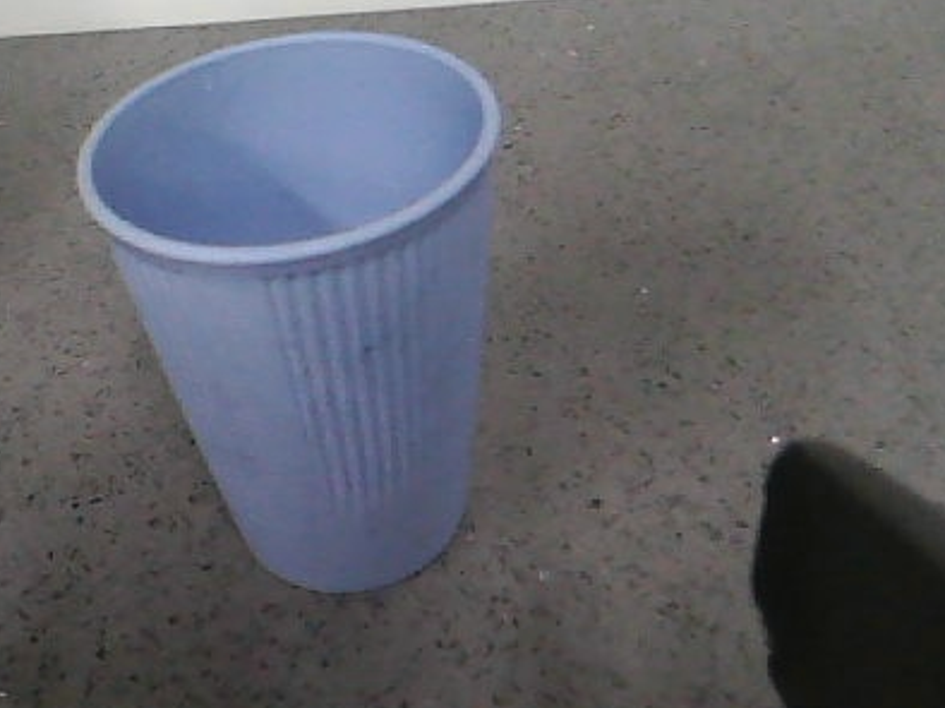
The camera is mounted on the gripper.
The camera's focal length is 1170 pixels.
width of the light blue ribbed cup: 0.070 m.
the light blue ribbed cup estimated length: 0.117 m.
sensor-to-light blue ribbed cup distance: 0.272 m.
